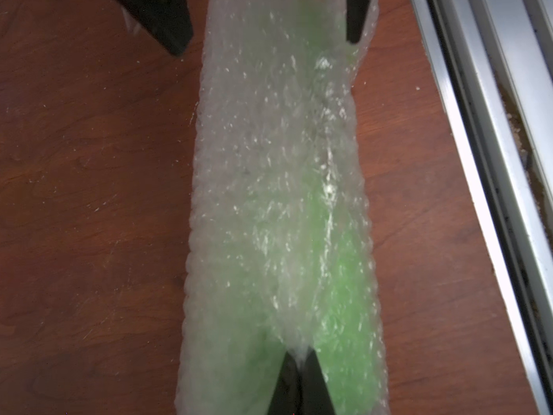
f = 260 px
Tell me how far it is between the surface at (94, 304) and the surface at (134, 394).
7.0 cm
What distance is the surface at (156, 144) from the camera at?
21.8 cm
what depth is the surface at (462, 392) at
14.3 cm
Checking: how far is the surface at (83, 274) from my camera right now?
22.5 cm
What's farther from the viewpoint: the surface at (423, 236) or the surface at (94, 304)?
The surface at (94, 304)
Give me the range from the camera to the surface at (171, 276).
20.2 cm
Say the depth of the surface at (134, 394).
20.1 cm
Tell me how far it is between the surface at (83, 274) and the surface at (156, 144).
11.1 cm
